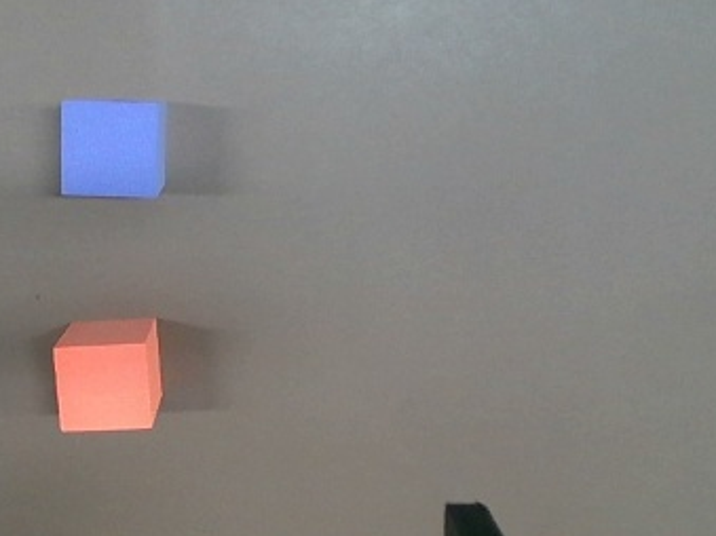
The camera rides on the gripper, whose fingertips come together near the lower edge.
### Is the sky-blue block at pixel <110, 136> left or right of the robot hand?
Left

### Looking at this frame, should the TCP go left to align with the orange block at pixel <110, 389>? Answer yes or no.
Yes

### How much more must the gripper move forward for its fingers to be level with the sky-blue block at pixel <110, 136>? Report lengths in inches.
14.1 in

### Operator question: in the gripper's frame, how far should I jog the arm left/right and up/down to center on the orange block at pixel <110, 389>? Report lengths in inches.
Left 3.3 in; down 3.7 in

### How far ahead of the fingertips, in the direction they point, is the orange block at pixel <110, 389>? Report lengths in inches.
14.5 in

